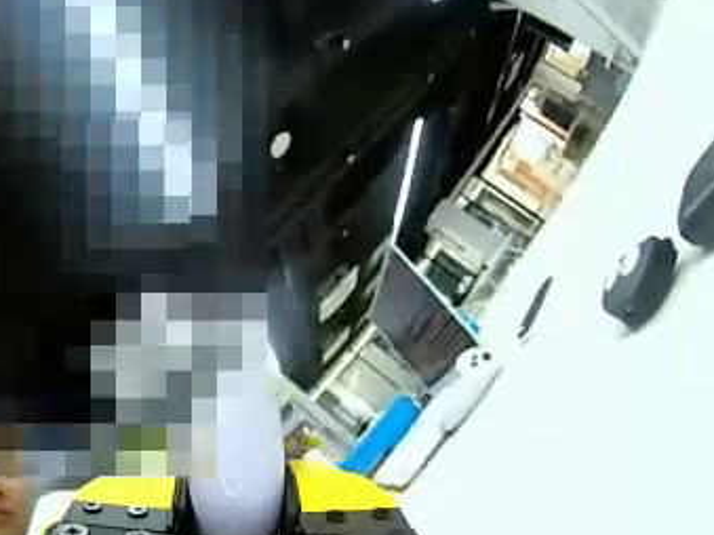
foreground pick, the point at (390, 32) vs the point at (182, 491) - The point at (182, 491).
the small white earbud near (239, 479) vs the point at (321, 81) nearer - The small white earbud near (239, 479).
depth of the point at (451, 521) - 321 mm.
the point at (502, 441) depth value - 373 mm.
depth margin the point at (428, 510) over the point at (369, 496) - 313 mm.
